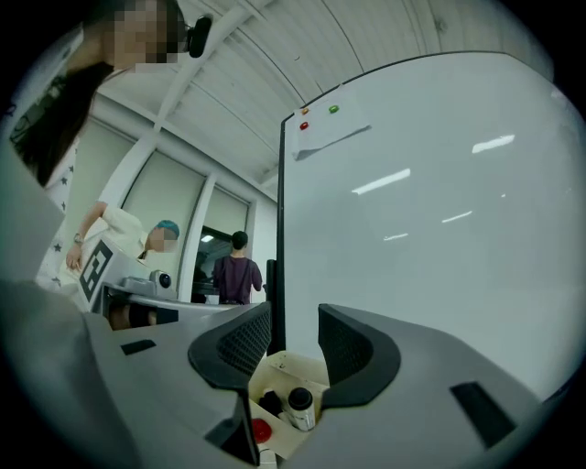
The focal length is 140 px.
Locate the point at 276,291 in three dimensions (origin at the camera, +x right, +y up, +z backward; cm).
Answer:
(-3.1, -10.7, -24.3)

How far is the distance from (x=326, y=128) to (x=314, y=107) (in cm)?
17.9

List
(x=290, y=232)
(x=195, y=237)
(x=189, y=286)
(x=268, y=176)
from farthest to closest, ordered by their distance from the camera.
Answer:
(x=268, y=176) > (x=195, y=237) > (x=189, y=286) > (x=290, y=232)

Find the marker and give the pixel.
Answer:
(299,408)

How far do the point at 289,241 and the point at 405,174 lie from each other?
22.3cm

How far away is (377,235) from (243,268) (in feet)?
4.277

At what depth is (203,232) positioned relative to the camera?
1.614 metres

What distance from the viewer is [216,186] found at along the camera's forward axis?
1864mm

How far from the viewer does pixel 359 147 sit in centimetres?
22.3

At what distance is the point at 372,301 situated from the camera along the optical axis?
15.0 cm

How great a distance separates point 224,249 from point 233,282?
74.5 centimetres

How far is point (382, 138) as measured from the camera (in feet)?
0.646

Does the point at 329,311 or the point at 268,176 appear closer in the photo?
the point at 329,311

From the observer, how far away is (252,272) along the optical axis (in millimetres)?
1309

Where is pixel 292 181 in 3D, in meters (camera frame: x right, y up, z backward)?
(-0.003, 0.121, -0.310)

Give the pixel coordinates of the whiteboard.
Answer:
(439,211)

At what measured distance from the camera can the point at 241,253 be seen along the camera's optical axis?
1.352 m

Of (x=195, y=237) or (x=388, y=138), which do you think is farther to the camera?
(x=195, y=237)

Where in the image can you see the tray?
[295, 369]

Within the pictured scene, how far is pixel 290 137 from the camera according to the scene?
0.388 m
